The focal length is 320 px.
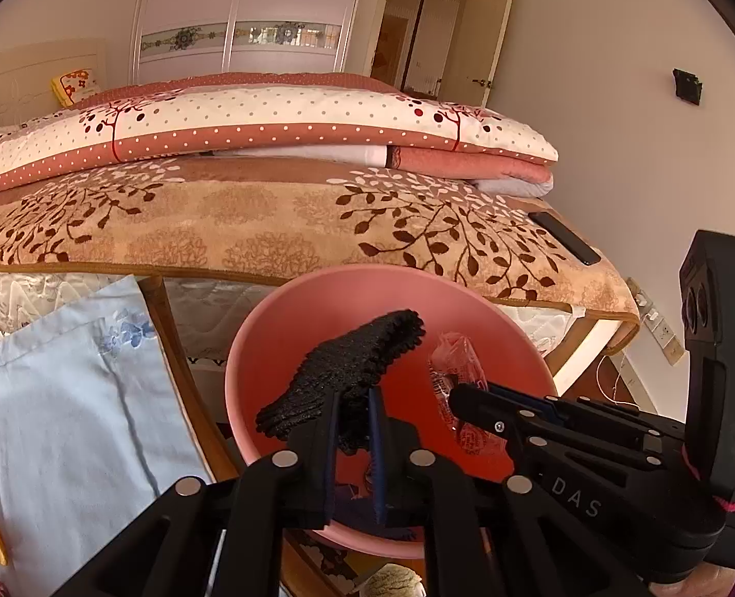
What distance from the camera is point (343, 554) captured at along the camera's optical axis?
0.863ft

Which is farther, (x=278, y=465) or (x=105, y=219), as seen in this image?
(x=105, y=219)

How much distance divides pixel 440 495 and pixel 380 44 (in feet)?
12.05

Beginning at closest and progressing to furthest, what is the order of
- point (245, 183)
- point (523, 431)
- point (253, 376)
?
point (523, 431) < point (253, 376) < point (245, 183)

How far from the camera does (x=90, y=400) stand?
144mm

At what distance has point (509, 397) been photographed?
14.4 cm

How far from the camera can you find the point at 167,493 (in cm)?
5.5

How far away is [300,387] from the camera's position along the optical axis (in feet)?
0.46

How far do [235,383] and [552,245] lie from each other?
19.97 inches

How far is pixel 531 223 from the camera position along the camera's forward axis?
50.4 centimetres

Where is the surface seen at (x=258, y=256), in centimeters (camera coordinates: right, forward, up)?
(-11.4, 31.8, 4.5)

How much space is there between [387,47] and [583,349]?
3414 millimetres

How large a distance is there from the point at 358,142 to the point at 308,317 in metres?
0.37

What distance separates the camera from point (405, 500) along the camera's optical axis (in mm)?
65

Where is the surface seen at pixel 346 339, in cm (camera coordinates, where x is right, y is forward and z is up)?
(-1.0, 15.6, -2.0)

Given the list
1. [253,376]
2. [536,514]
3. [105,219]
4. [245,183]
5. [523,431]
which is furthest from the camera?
[245,183]

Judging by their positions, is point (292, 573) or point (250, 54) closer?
point (292, 573)

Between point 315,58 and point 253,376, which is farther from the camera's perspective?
point 315,58

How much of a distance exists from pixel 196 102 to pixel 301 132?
0.20 meters

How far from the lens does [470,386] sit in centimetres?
15.0

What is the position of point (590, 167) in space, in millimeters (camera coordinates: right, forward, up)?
(1154, 1231, 691)

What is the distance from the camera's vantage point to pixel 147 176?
386 mm

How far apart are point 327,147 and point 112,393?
0.48 m
